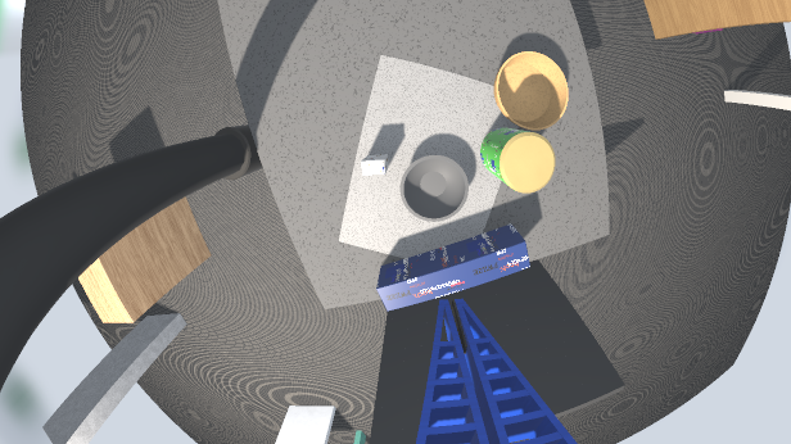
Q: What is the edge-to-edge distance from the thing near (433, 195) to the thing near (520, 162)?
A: About 1.3 in
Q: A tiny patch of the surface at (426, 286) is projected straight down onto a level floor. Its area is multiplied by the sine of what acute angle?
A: About 90 deg
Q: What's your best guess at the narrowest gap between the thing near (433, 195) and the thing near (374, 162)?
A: About 0.9 in
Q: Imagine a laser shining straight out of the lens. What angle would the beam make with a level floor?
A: About 69 deg
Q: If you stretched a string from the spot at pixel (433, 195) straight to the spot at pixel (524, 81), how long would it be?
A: About 8.9 in
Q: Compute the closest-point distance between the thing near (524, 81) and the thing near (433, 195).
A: About 3.7 in
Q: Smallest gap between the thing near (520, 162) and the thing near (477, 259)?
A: About 3.3 in
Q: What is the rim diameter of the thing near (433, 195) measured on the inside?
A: About 3.5 in
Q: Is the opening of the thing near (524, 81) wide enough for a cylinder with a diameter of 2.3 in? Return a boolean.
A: True
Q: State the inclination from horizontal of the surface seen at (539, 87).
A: About 0 deg
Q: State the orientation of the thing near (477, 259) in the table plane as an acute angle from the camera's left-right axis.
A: About 21 deg
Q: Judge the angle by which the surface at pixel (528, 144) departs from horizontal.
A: About 0 deg
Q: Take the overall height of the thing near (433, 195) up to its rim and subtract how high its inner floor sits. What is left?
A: About 1.2 in
